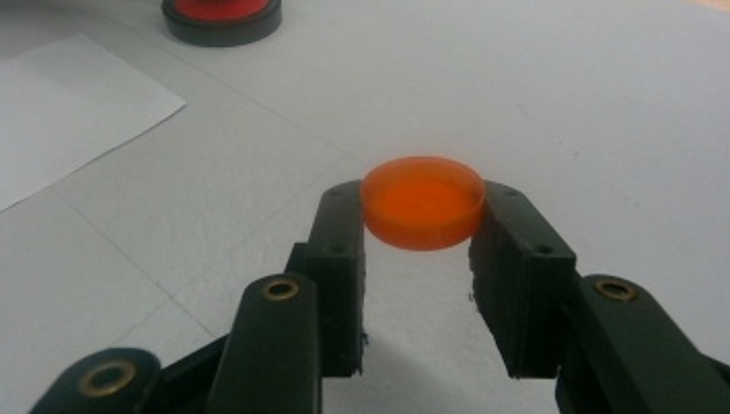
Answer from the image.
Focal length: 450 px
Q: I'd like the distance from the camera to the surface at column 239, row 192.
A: 18.2 centimetres
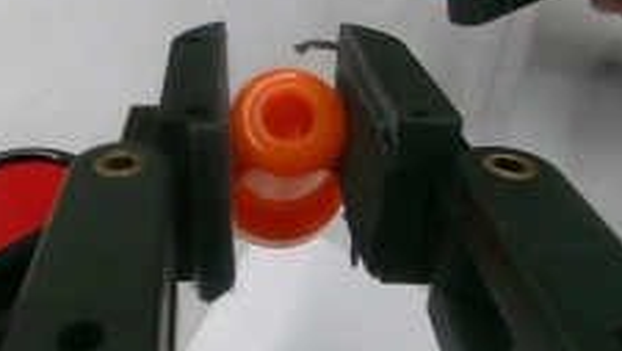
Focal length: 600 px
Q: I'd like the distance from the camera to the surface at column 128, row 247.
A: 6.2 centimetres
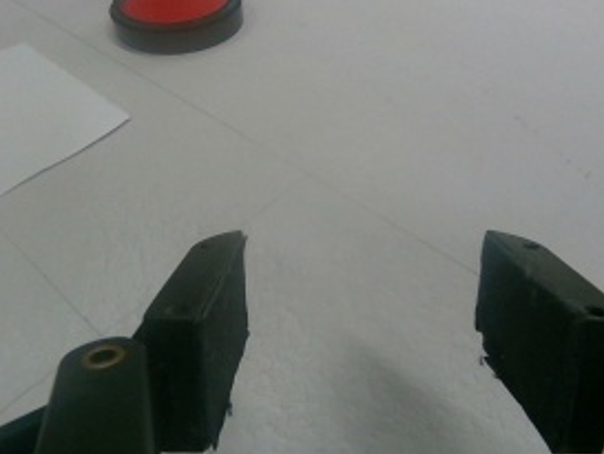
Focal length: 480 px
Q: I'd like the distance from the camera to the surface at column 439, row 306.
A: 14.3 centimetres
